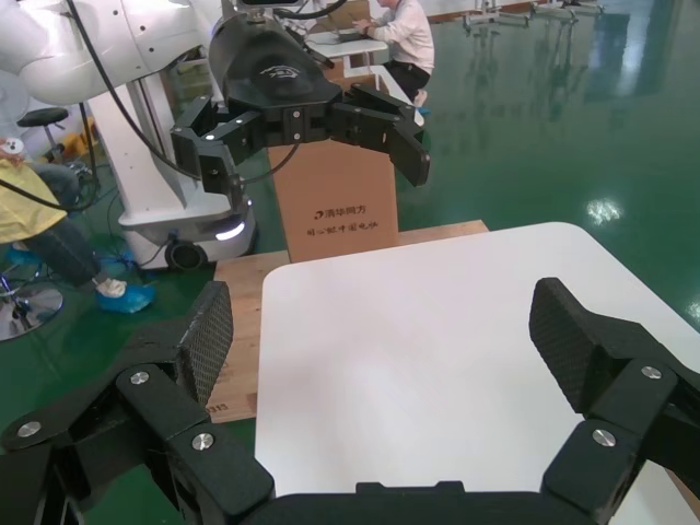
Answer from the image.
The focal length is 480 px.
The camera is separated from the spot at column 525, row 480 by 18.2 inches.
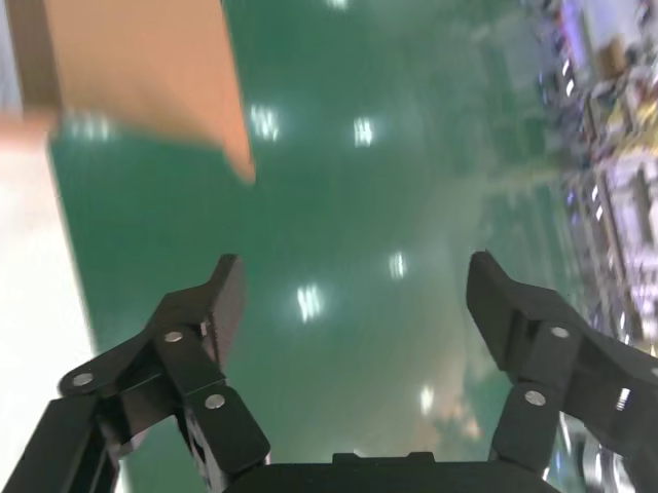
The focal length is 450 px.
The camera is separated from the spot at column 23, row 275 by 12.4 inches.
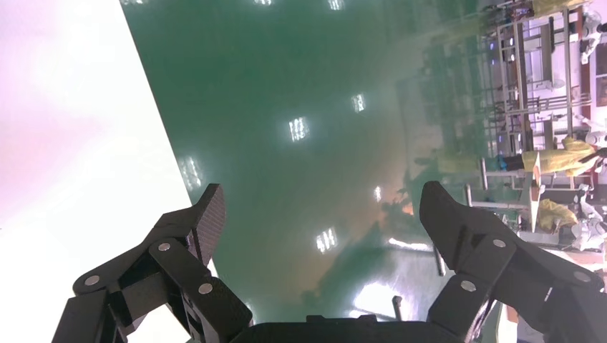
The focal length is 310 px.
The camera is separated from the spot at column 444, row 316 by 2.8 inches.
